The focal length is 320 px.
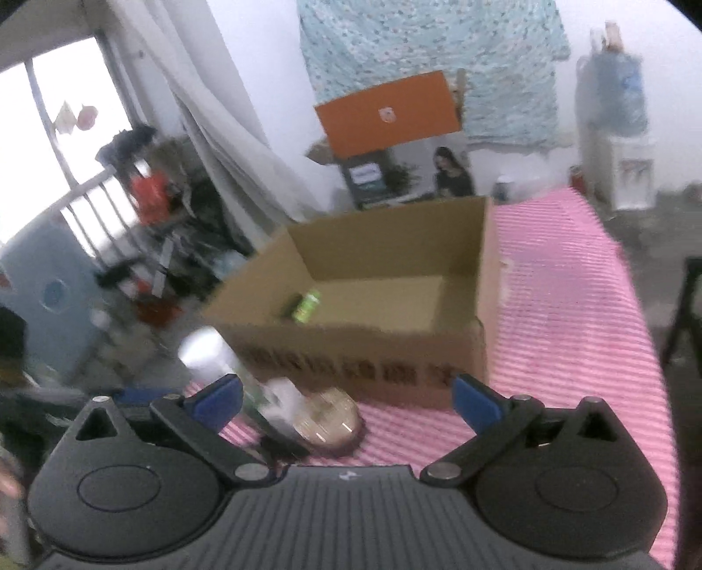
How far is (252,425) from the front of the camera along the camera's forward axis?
1.125 feet

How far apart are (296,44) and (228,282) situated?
164.7 centimetres

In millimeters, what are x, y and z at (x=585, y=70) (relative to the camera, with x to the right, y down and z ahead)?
(1085, -1050, 914)

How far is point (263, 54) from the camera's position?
1.150 meters

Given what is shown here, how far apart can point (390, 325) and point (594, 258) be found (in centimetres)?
28.9

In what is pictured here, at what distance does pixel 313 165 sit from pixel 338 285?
120.3 centimetres

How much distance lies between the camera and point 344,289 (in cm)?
49.4

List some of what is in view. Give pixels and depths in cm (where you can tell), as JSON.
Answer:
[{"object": "pale curtain", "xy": [211, 132], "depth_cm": 108.7}, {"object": "patterned cloth", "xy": [435, 66]}]

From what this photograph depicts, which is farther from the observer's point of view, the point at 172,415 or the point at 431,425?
the point at 431,425

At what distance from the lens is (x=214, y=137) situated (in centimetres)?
110.1

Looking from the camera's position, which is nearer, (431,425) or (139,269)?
(431,425)

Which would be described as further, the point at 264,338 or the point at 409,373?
the point at 264,338

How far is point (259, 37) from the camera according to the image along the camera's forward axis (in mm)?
1111

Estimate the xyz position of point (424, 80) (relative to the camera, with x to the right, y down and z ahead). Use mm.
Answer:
(222, -639, 786)

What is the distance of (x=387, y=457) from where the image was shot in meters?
0.263

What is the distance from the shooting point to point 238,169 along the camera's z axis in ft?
4.070

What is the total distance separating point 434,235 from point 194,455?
1.259ft

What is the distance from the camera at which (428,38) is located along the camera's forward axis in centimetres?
114.3
